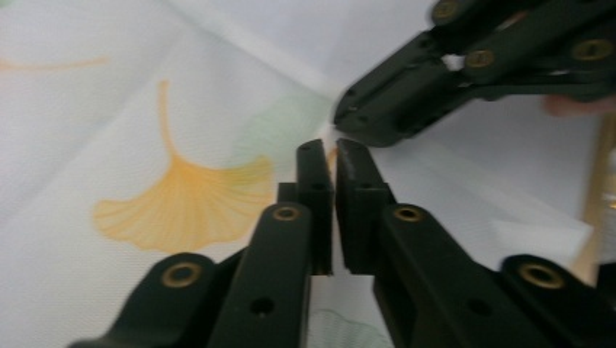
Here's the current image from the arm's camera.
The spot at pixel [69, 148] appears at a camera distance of 10 centimeters.
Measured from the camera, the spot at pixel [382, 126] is 11 centimeters away.
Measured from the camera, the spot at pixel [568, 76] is 8 centimeters away.
